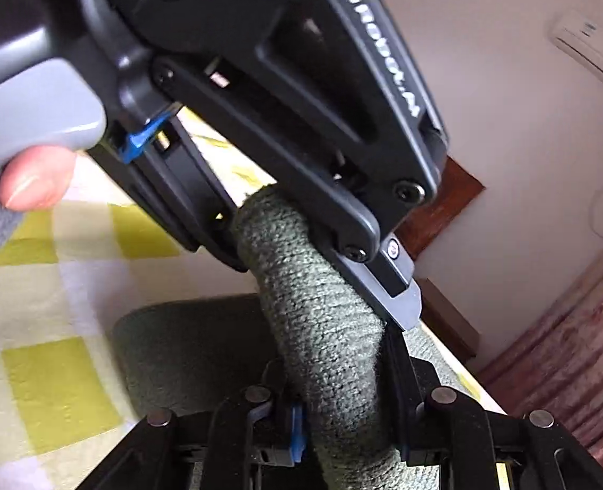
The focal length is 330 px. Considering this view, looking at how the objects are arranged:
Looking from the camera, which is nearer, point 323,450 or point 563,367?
point 323,450

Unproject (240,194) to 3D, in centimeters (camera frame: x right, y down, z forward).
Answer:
(-7.7, -6.2, 39.9)

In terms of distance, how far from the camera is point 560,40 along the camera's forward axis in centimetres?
122.5

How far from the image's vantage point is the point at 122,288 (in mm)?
191

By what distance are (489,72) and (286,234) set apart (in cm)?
214.7

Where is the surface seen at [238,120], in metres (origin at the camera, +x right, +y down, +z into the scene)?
(-0.014, -0.027, 0.067)

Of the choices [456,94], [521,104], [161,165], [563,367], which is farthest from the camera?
[456,94]

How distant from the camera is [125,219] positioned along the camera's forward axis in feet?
0.773

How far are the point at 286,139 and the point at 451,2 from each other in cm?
253.9

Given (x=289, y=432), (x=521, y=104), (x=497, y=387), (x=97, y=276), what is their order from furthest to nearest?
(x=521, y=104)
(x=497, y=387)
(x=97, y=276)
(x=289, y=432)

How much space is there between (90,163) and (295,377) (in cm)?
26.2

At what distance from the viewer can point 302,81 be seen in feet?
0.186

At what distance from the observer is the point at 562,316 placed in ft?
3.605

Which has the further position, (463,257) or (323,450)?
(463,257)

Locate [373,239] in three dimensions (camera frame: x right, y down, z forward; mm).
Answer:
(17, -1, 76)

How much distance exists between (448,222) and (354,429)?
176.4 cm

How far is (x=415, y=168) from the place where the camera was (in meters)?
0.061

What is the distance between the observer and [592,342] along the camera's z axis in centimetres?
72.2

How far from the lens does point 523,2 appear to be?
4.474 feet

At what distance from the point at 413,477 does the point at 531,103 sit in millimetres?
2095

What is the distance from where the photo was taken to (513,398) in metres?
0.935

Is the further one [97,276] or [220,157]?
[220,157]

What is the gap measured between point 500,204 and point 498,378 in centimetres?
94.4
